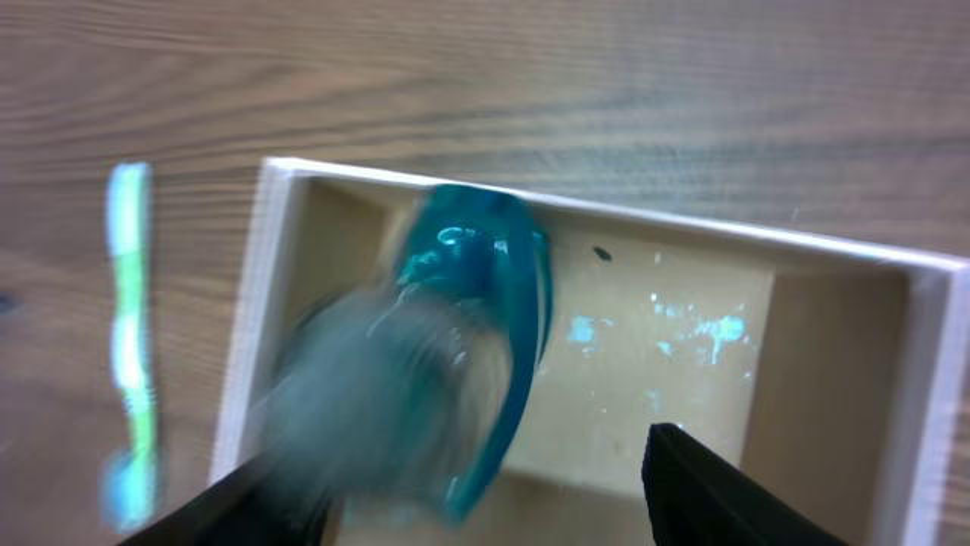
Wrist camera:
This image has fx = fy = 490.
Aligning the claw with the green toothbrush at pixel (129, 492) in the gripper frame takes 7.5 inches to the left and 5.7 inches down.
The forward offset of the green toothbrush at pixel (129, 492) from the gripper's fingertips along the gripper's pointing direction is 4.6 inches.
